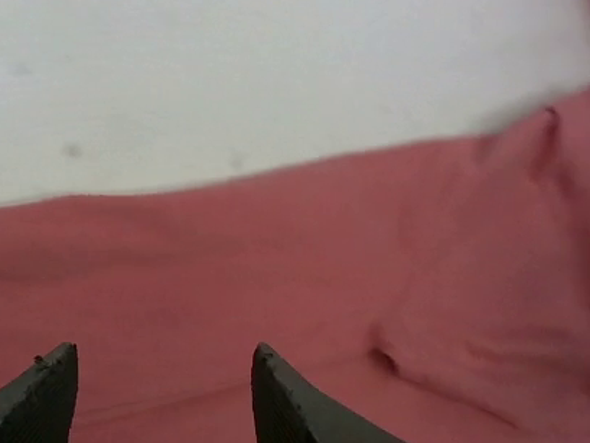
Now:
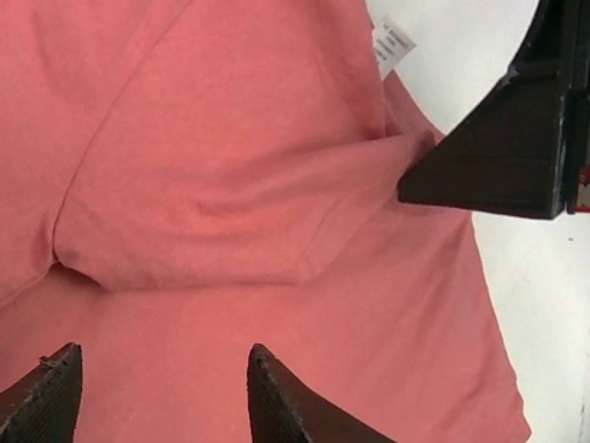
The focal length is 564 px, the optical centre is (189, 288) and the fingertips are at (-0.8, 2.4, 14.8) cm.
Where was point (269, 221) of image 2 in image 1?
[512, 374]
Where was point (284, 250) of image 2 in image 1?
[517, 399]
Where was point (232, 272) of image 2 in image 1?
[478, 398]
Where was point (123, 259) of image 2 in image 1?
[415, 359]
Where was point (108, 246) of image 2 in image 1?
[408, 348]
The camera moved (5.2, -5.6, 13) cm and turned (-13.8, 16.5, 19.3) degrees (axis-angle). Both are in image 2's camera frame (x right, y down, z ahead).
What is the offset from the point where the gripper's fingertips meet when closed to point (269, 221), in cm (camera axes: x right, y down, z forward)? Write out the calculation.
In image 1: (512, 374)
Lens distortion: small
Corrected for the turn = (512, 374) rotated by (13.8, -16.5, -19.3) degrees = (314, 162)
Disparity in y = 162 - 221 = -59 px
Pixels from centre = 162 - 288 = -126 px
Depth = (focal length · move down - pixels from centre · move ahead) / disparity = (564 · (-5.6) - (-126) · 13) / (-59) = (-3158.4 - (-1638)) / (-59) = -1520.4 / (-59) = 25.8 cm
Right of the camera = (x - centre x) · depth / focal length = (269 - 189) · 25.8 / 564 = 3.7 cm
Down from the camera = (y - centre y) · depth / focal length = (221 - 288) · 25.8 / 564 = -3.1 cm
Offset = (right, down, depth) - fingertips = (3.7, -3.1, 25.8) - (-0.8, 2.4, 14.8) = (4.5, -5.5, 11.0) cm
If I closed now, would that point be between the fingertips? no
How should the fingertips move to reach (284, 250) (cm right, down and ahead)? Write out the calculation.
In image 1: (517, 399)
Lens distortion: small
Corrected for the turn = (517, 399) rotated by (13.8, -16.5, -19.3) degrees = (323, 182)
Disparity in y = 182 - 250 = -68 px
Pixels from centre = 182 - 288 = -106 px
Depth = (focal length · move down - pixels from centre · move ahead) / disparity = (564 · (-5.6) - (-106) · 13) / (-68) = (-3158.4 - (-1378)) / (-68) = -1780.4 / (-68) = 26.2 cm
Right of the camera = (x - centre x) · depth / focal length = (284 - 189) · 26.2 / 564 = 4.4 cm
Down from the camera = (y - centre y) · depth / focal length = (250 - 288) · 26.2 / 564 = -1.8 cm
Offset = (right, down, depth) - fingertips = (4.4, -1.8, 26.2) - (-0.8, 2.4, 14.8) = (5.2, -4.2, 11.4) cm
If I closed now, would that point be between the fingertips? no
